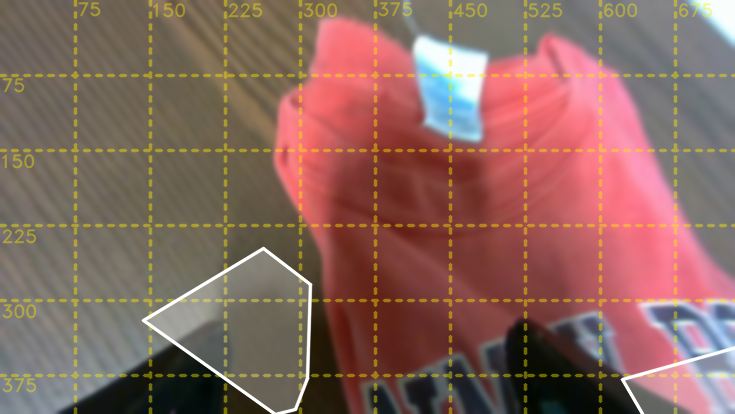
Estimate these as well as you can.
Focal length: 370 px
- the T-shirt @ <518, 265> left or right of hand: right
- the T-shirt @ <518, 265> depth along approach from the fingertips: 38 mm
